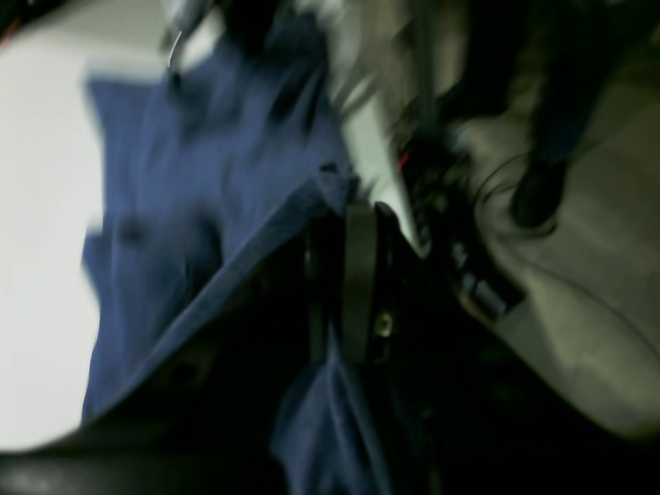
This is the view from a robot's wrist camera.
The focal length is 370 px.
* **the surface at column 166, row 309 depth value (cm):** 24
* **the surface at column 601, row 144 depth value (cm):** 94
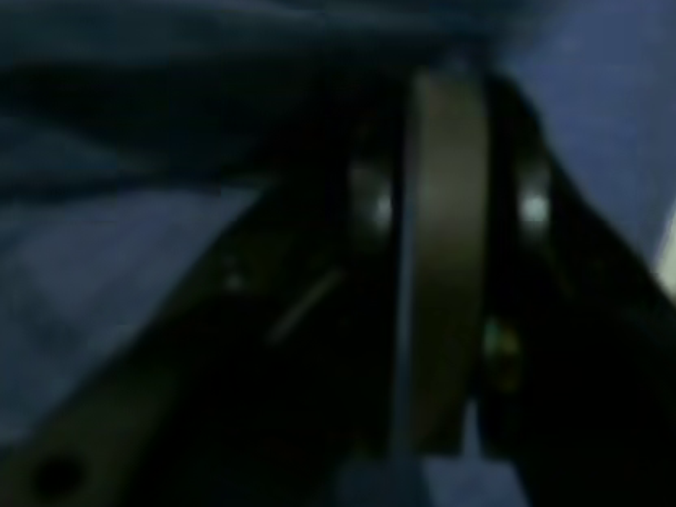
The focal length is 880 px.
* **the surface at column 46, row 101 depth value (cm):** 14
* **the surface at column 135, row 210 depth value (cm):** 15
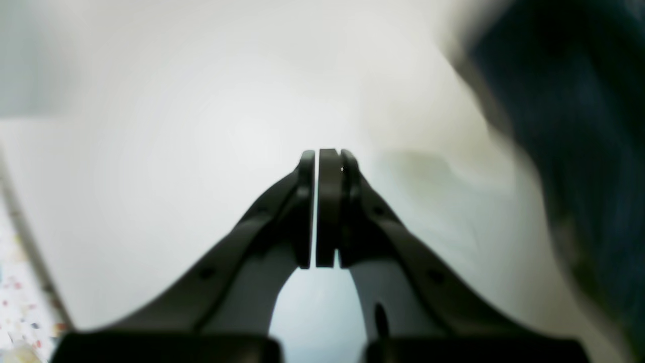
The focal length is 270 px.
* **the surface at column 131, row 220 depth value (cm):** 20
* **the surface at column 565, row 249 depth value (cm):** 15
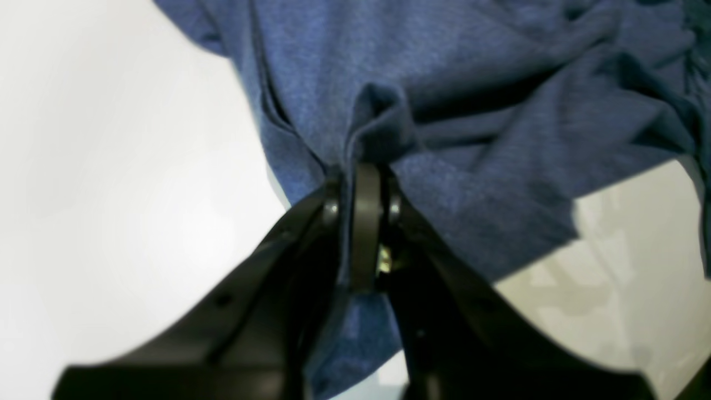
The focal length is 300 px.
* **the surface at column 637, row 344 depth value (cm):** 21
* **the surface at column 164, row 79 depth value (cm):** 20
